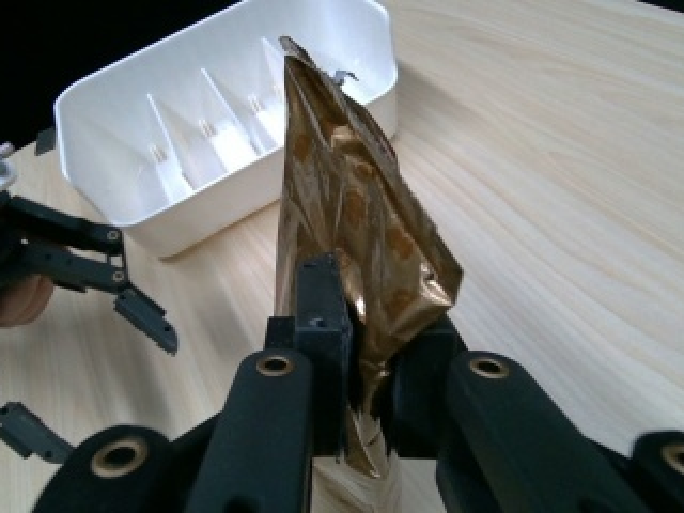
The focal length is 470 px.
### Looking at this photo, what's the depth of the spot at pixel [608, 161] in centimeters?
31.1 centimetres.

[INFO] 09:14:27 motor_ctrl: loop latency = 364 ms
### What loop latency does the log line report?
The log line reports a loop latency of 364 ms.

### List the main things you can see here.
There is a shiny brown-gold wrapper, black gripper parts, a white plastic container with dividers, and a light wood-grain surface.

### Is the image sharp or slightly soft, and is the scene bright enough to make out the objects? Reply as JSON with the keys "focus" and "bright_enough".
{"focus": "slightly soft", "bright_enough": true}

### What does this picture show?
A black gripper holds a crumpled metallic wrapper over a pale wooden surface, with a white divided tray behind it and another black gripper to the left.

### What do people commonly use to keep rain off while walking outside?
An umbrella or raincoat

